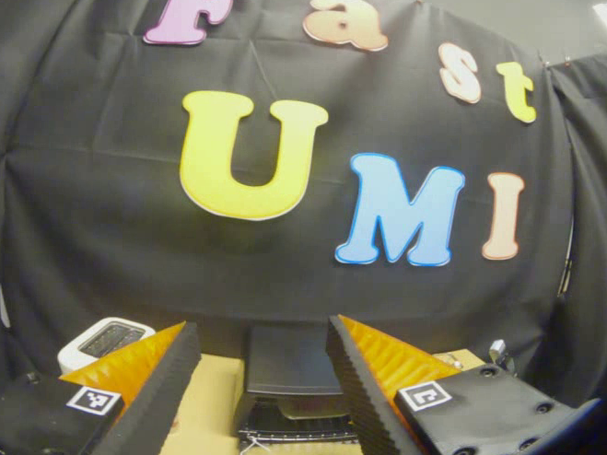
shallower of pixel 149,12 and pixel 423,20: Pixel 149,12
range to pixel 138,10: 21.5 inches
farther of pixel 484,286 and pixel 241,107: Pixel 484,286
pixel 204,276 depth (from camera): 26.9 inches
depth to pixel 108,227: 24.0 inches
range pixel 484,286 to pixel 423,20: 41.0 inches
